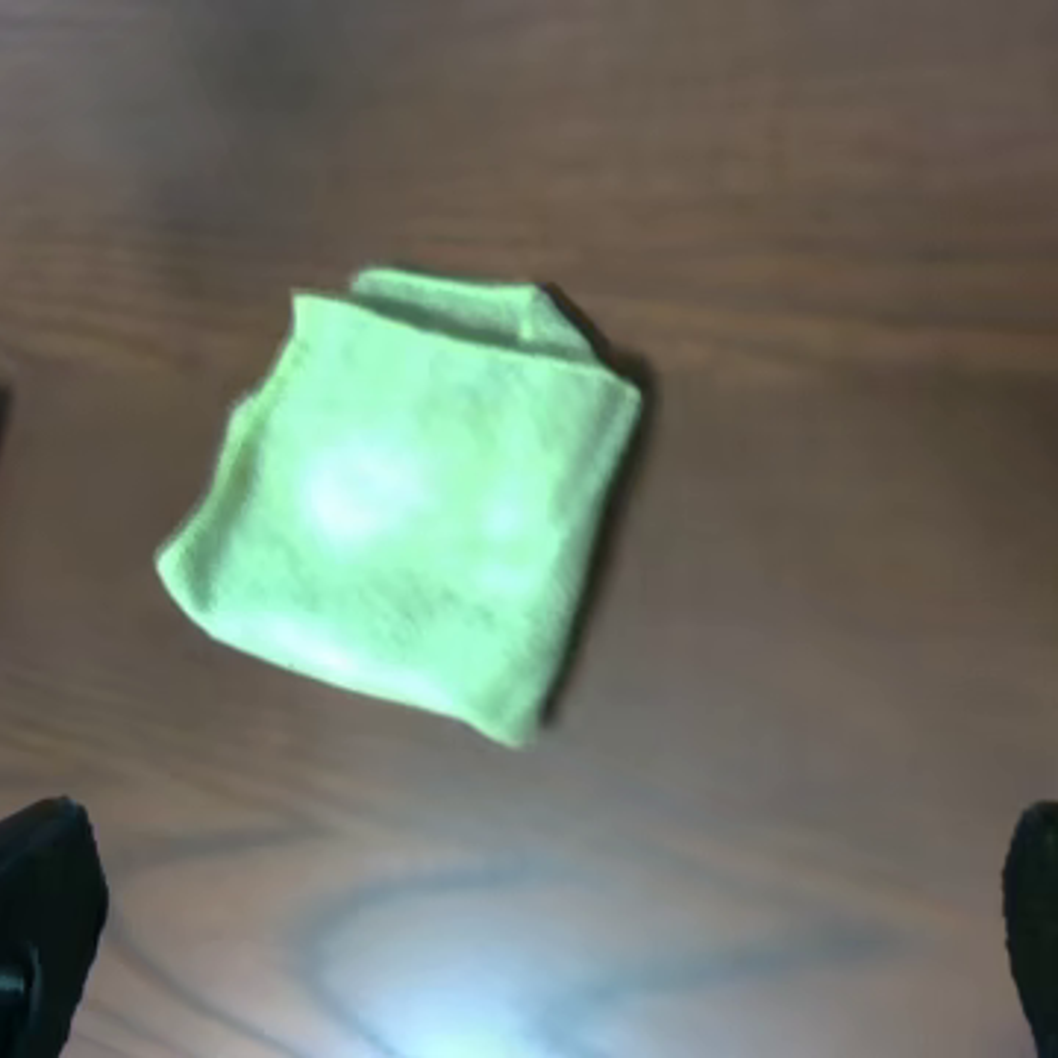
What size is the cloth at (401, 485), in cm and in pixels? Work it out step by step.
Real span ≈ 16.6 cm
Edges: (333, 684), (471, 284)
Span in pixels = sqrt((471 - 333)^2 + (684 - 284)^2) = 423 px
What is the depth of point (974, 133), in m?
0.346
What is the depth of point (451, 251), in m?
0.403
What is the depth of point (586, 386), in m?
0.333
